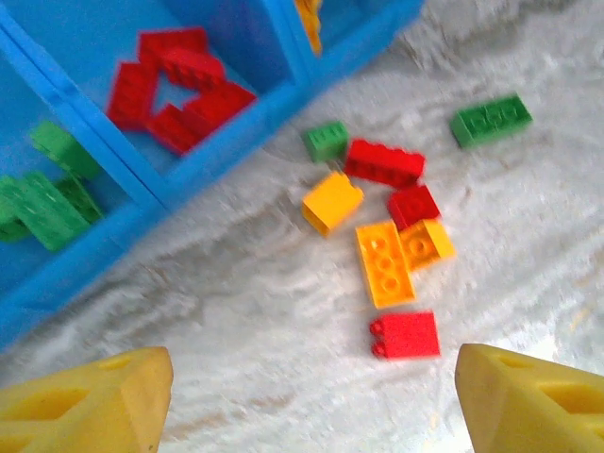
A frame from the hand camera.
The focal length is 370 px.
Is pulling the green lego located at x=483, y=123 to the right in the photo a way to move it away from the small red plastic brick located at x=135, y=87? -> Yes.
If a divider were set up midway between the red lego located at x=406, y=335 and the small red plastic brick located at x=135, y=87, which compartment would the red lego located at x=406, y=335 end up in, from the camera's view: left or right? -> Right.
In a coordinate system for this image where y increases upward, would the small red plastic brick located at x=135, y=87 get a lower y value than the red lego located at x=406, y=335? -> No.
If you convert top-origin pixel y to y-up coordinates using y' = height - y, which has the larger y', the small red plastic brick located at x=135, y=87 or the red lego located at x=406, y=335? -> The small red plastic brick.
